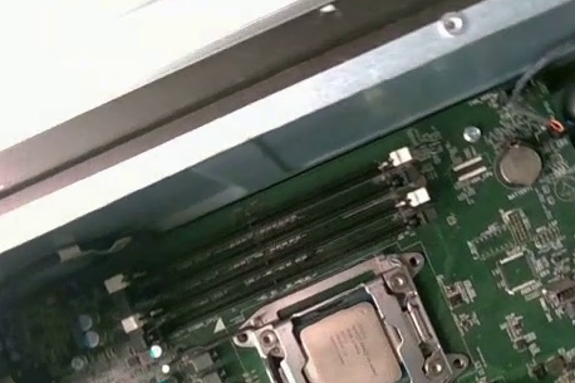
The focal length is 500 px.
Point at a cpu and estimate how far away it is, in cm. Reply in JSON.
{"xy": [347, 349], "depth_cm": 24.2}
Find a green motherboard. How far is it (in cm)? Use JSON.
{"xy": [529, 255], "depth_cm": 25.0}
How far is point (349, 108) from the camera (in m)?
0.17
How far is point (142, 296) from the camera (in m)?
0.24
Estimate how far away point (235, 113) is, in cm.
9.8
